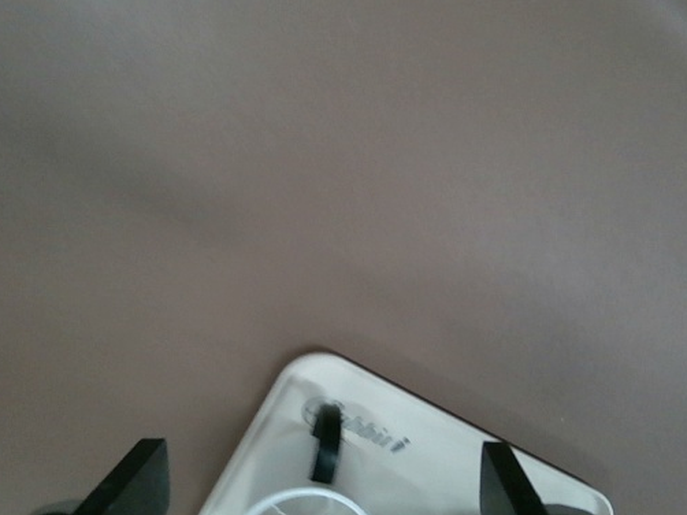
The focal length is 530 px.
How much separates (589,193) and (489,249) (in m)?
0.08

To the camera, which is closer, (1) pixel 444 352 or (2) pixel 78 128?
(2) pixel 78 128

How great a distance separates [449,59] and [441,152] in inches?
2.48

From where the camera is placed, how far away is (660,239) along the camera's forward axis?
393 mm

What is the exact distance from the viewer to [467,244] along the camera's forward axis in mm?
388

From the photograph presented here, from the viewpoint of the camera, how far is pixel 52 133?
0.36 m

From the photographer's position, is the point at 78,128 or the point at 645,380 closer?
the point at 78,128

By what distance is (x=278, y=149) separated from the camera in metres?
0.37

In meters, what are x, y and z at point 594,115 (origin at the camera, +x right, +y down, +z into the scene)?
(0.180, -0.101, 0.375)

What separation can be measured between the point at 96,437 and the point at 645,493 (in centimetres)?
44.7

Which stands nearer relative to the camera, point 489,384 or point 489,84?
point 489,84

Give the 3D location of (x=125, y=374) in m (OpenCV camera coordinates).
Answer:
(-0.162, 0.087, 0.396)

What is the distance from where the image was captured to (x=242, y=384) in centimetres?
40.1

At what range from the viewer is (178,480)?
0.41 m

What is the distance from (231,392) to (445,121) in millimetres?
254

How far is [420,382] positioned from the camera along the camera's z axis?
406mm

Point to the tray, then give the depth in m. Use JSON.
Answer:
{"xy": [463, 475], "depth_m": 0.419}

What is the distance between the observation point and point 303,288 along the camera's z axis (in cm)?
39.0
